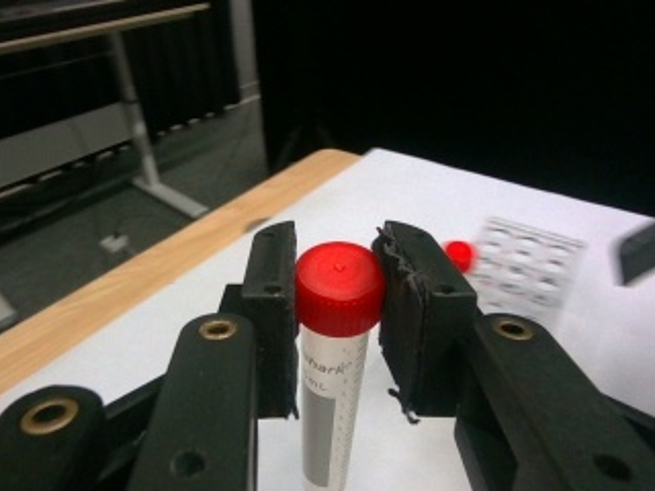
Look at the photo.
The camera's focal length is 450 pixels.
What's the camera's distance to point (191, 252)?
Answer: 0.520 meters
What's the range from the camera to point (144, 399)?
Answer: 0.066 meters
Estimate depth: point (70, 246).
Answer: 1.548 meters
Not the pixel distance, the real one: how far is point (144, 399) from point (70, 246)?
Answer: 1.736 meters
